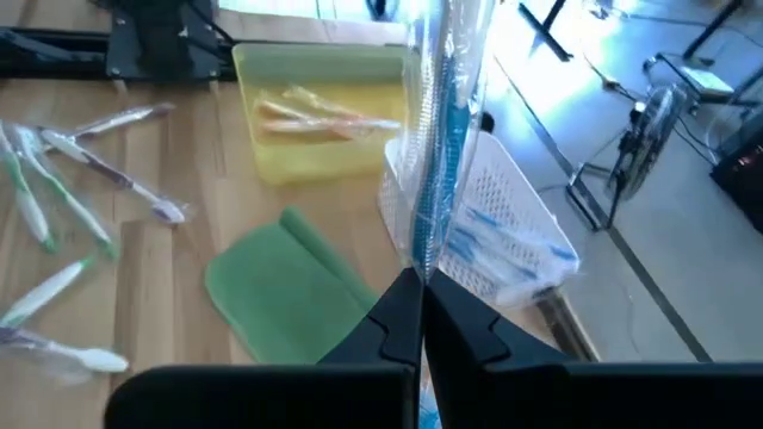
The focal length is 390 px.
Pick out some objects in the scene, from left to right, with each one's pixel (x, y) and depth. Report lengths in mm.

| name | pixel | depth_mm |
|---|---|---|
| green white toothbrush | [28, 205] | 348 |
| green white toothbrush | [29, 141] | 377 |
| green white toothbrush | [38, 297] | 309 |
| purple white toothbrush | [92, 359] | 289 |
| purple white toothbrush | [123, 118] | 432 |
| purple white toothbrush | [166, 210] | 378 |
| green cloth | [283, 288] | 359 |
| yellow plastic tray | [363, 79] | 579 |
| white plastic basket | [495, 186] | 456 |
| black fan | [652, 122] | 1573 |

